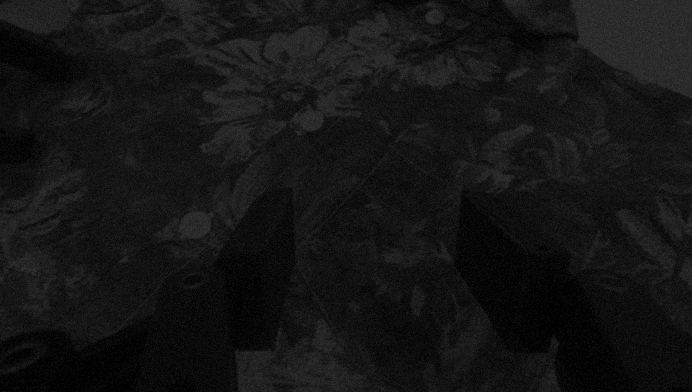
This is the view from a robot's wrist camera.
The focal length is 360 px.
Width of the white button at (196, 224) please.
Probably around 15 millimetres.
